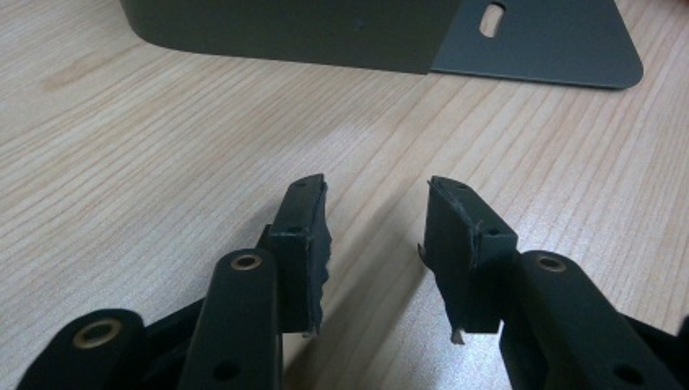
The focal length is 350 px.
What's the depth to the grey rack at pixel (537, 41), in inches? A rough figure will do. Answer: From the lens, the grey rack at pixel (537, 41) is about 6 inches away.
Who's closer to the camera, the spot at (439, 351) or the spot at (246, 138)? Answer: Between the spot at (439, 351) and the spot at (246, 138), the one more in the foreground is the spot at (439, 351).
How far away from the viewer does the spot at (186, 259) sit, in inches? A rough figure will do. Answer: Measured from the camera, the spot at (186, 259) is 4 inches away.
